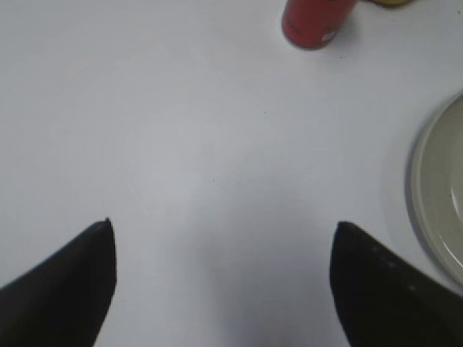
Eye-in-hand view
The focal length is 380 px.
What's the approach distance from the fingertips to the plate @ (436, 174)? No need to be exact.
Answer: 20 centimeters along the approach axis.
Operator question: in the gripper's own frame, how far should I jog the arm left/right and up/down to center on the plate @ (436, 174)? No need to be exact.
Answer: The gripper should go 19 centimeters right and 7 centimeters down.
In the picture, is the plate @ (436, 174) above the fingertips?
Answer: Yes.
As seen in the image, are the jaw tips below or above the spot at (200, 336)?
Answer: The jaw tips appear above the spot at (200, 336) in the image.
